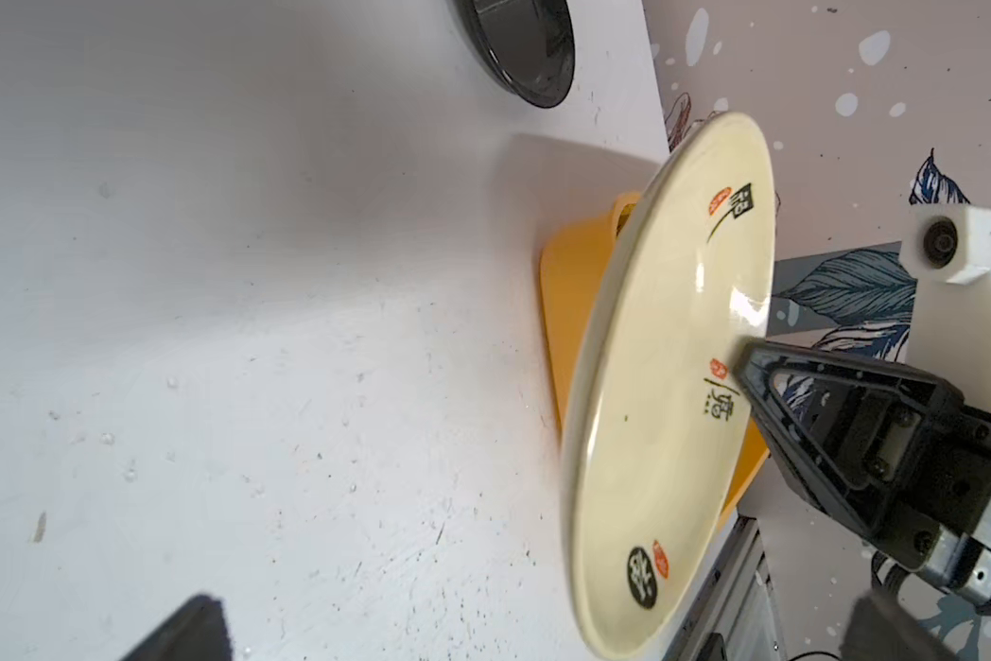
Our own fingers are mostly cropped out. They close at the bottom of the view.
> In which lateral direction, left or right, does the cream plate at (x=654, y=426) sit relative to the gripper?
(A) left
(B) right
(B)
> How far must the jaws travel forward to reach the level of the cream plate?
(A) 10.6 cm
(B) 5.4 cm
(A)
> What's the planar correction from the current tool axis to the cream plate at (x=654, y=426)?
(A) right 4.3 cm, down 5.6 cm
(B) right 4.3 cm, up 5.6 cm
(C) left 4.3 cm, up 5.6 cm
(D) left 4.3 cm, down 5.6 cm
(A)
